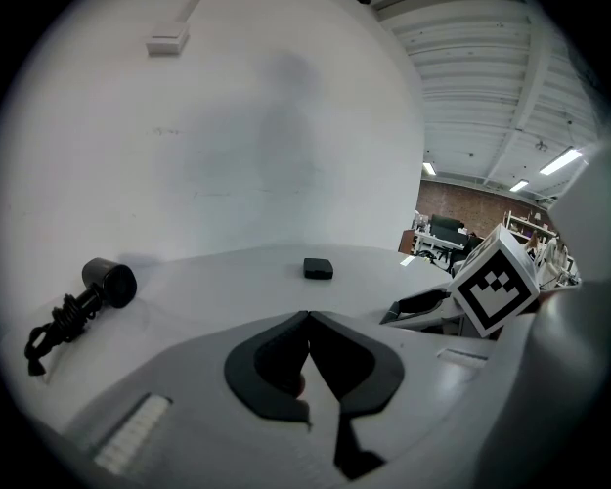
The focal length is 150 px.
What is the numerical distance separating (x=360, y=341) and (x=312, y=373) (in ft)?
0.397

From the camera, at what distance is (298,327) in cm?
9.1

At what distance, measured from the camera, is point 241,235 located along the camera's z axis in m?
0.404

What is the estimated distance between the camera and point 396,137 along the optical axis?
743 millimetres

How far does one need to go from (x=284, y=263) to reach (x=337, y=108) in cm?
60.8

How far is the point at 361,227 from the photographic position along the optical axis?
0.758m

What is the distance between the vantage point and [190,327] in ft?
0.525

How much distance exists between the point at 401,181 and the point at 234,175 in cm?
111.5

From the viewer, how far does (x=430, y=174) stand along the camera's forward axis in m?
3.580

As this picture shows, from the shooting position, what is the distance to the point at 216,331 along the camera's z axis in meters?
0.166

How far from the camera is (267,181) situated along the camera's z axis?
1.310 ft

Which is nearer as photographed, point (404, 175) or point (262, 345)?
point (262, 345)

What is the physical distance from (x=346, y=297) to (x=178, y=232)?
416 millimetres

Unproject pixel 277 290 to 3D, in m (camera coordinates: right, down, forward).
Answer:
(-0.054, 0.088, 0.270)

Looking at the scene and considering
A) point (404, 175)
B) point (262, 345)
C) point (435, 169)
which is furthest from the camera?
point (435, 169)

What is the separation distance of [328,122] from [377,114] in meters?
0.405

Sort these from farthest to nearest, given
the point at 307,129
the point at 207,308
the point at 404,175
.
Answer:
the point at 404,175, the point at 307,129, the point at 207,308

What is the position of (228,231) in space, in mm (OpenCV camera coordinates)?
(-212, -36, 378)

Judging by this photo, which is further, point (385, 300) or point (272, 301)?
point (385, 300)

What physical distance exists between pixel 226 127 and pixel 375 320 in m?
0.529

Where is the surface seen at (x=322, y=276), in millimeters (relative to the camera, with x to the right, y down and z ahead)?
(37, 70, 320)

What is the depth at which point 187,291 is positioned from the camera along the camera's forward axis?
0.222 metres

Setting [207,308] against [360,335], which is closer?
[360,335]
